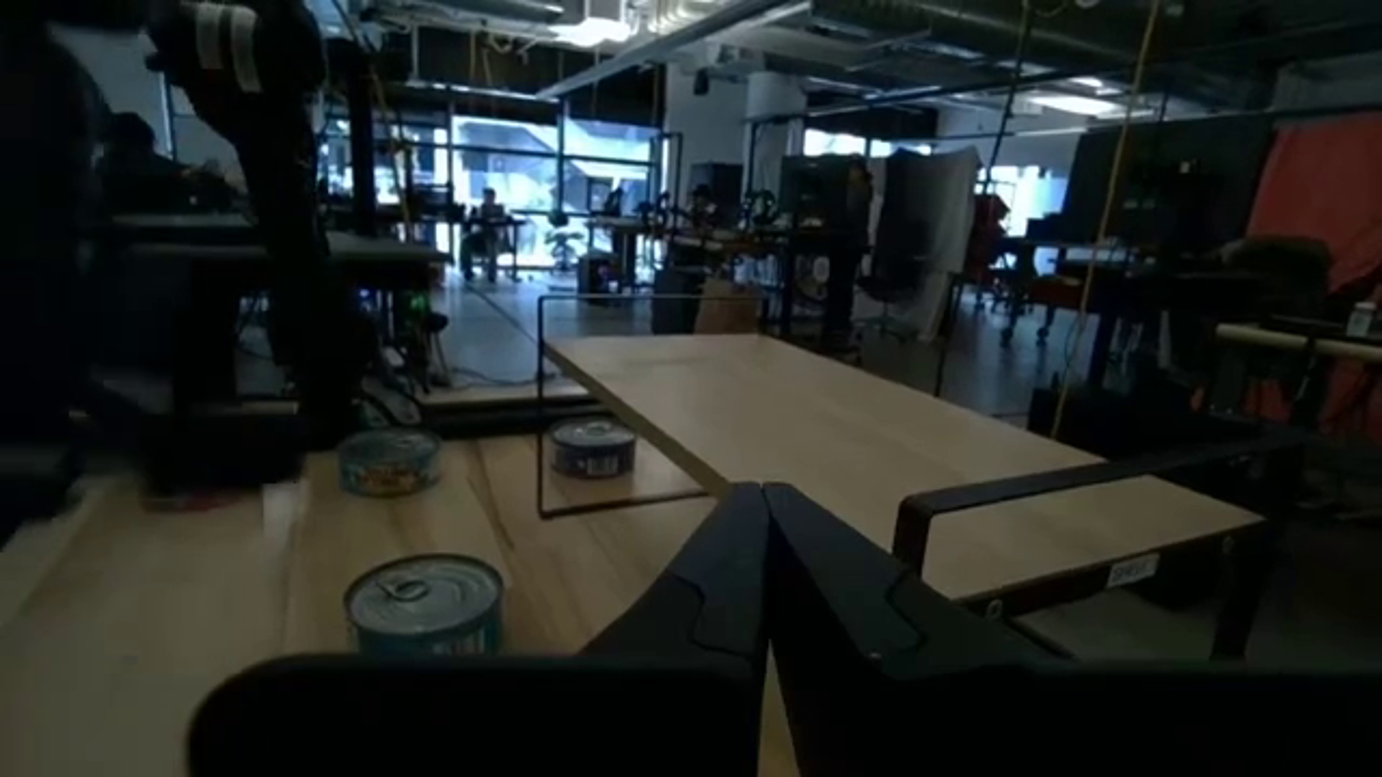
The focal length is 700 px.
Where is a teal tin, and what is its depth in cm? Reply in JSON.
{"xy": [424, 611], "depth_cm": 37.5}
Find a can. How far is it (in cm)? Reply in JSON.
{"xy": [391, 456], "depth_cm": 59.8}
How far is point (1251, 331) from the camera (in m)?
2.098
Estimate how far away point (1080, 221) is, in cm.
286.7
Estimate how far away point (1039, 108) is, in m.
3.976
